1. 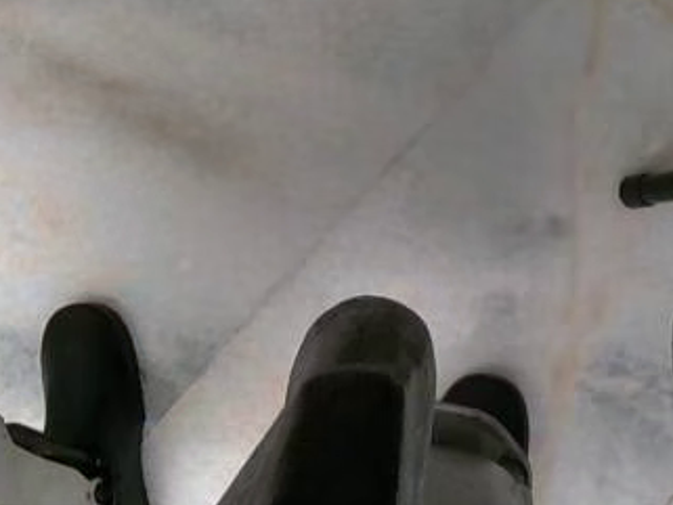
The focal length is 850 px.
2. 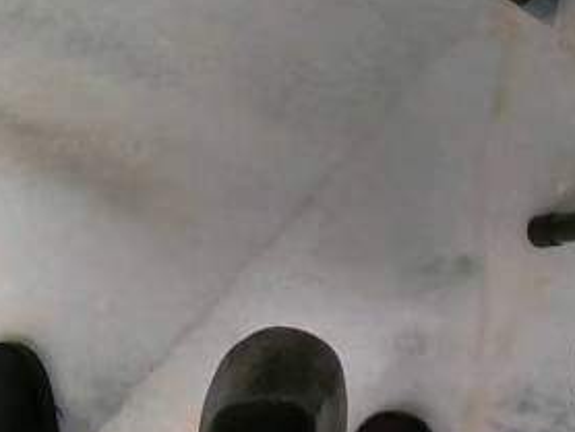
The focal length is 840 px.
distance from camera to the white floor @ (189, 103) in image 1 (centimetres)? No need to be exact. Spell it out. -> Sixty-seven centimetres
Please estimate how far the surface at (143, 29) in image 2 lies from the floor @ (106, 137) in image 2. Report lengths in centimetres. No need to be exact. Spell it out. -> Nine centimetres
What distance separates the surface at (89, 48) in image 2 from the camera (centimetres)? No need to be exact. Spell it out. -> Sixty-eight centimetres
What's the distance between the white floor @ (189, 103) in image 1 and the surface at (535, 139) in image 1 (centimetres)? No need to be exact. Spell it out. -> Twenty-six centimetres
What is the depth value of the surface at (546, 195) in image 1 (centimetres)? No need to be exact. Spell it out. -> Sixty-two centimetres
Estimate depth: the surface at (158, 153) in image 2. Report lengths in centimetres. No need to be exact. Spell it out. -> Sixty-six centimetres
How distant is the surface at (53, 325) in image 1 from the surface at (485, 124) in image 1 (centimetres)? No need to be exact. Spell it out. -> Thirty-six centimetres
